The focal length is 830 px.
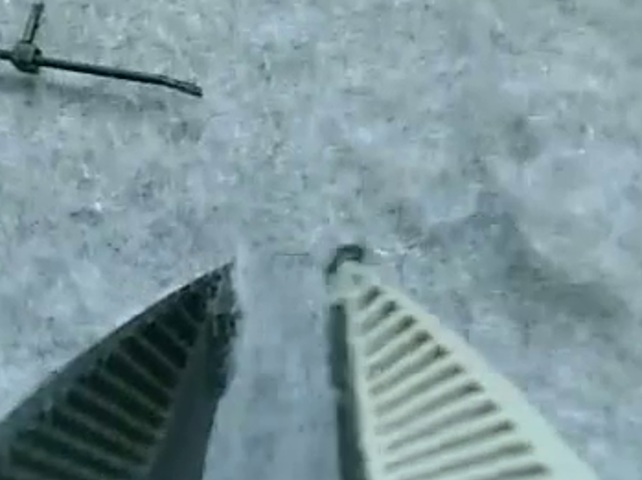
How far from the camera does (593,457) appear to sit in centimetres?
13.5

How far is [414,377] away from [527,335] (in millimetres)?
37

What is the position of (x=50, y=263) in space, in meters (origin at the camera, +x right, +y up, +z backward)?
(-0.048, -0.004, -0.147)

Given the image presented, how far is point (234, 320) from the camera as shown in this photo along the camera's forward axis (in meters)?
0.139

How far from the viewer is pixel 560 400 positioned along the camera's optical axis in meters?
0.136

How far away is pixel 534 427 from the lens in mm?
99

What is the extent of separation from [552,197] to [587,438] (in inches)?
1.49

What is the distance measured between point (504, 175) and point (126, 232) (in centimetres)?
6.6

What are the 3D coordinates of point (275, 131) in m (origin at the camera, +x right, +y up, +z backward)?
(-0.008, 0.019, -0.147)

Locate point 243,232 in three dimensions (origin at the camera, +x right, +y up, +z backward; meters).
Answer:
(-0.013, 0.001, -0.145)

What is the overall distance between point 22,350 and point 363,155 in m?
0.069

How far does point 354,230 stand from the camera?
143mm

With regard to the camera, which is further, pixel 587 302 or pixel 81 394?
pixel 587 302

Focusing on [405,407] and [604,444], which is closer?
[405,407]

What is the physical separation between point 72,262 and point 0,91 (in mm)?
37

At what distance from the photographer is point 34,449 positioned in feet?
0.310

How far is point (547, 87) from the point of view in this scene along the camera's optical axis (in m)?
0.144

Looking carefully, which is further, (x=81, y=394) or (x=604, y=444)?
(x=604, y=444)

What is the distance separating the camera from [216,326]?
126 millimetres

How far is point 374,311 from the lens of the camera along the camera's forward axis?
4.76 inches
